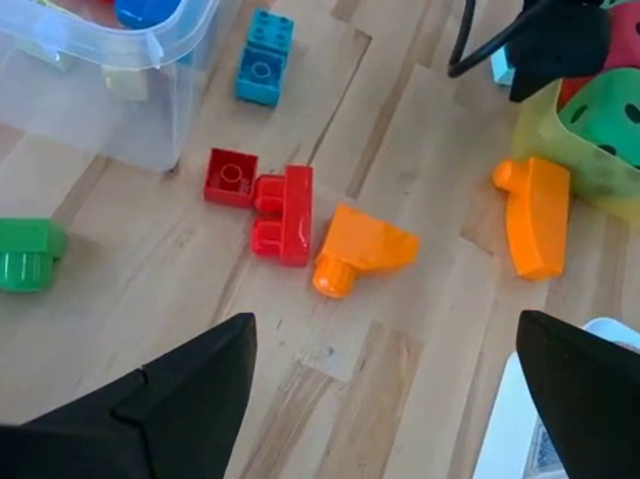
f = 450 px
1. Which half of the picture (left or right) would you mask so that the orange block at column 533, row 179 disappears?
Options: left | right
right
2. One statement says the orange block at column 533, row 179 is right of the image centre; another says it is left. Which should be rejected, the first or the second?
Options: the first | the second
the second
